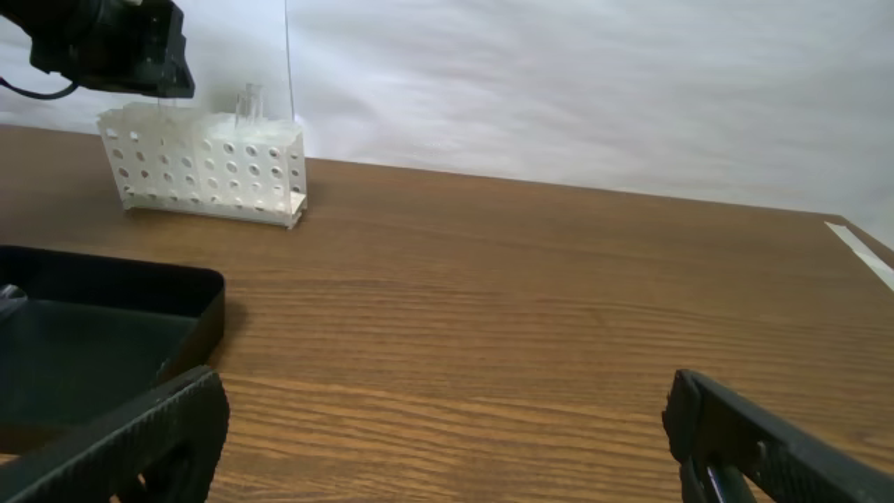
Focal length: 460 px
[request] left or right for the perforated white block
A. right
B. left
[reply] B
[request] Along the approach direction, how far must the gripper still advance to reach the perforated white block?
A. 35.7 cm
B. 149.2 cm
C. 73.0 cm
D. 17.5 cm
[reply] A
